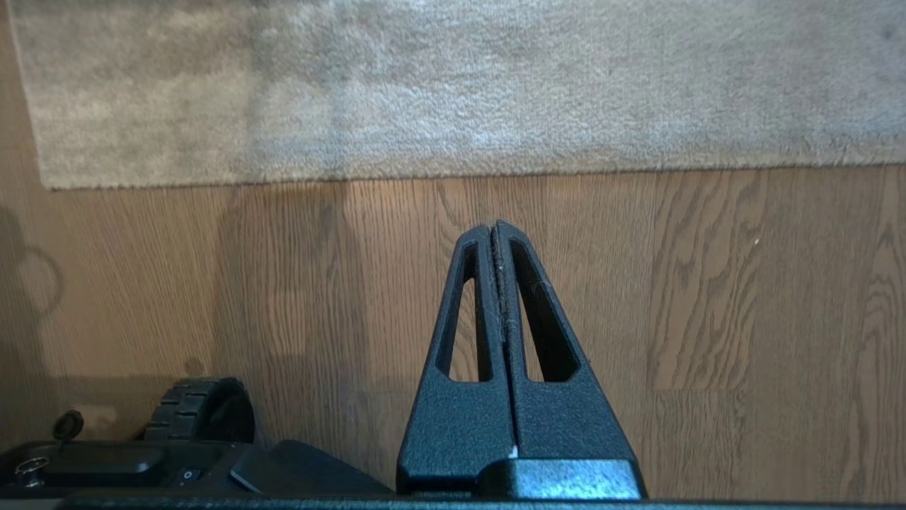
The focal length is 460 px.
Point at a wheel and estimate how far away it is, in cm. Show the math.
Position in the image: (202, 413)
Edge pixels: (156, 408), (253, 410)
Size in the image = sqrt((253 - 156)^2 + (410 - 408)^2) = 97 px
True size ≈ 11.2 cm
Depth = focal length * true size / size in the image = 460 * 11.2 / 97 = 53.1 cm
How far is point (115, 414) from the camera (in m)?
0.62
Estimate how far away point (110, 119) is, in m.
0.53
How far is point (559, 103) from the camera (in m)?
0.50
